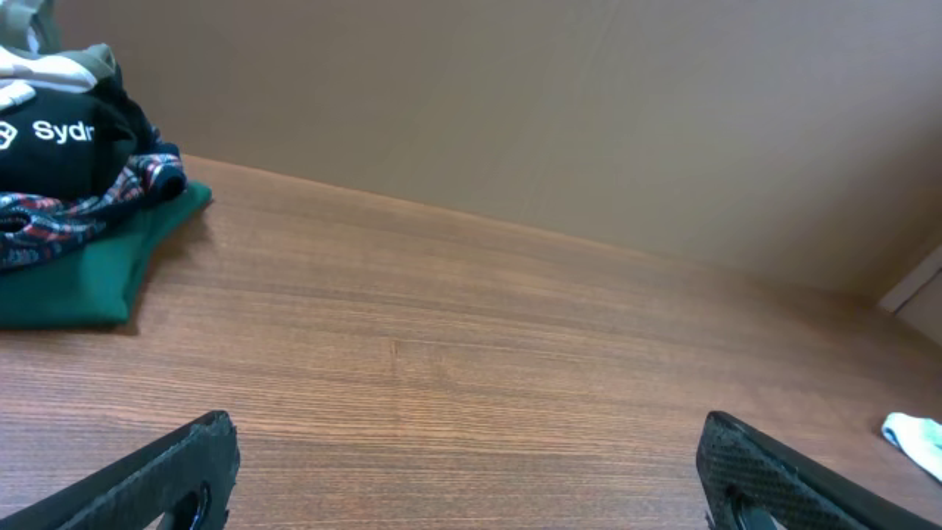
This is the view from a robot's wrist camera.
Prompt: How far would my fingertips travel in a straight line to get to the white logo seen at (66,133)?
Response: Approximately 340 mm.

